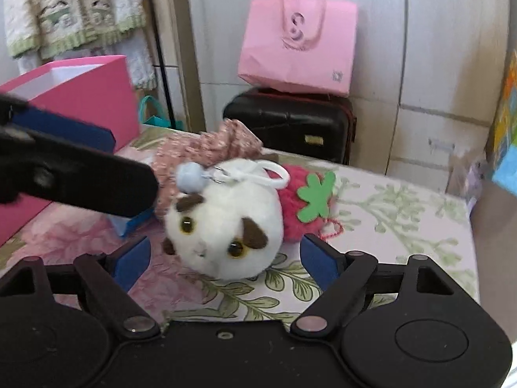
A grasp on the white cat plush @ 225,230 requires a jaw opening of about 7.2 centimetres.
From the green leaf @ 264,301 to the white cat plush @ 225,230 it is 5.9 centimetres.
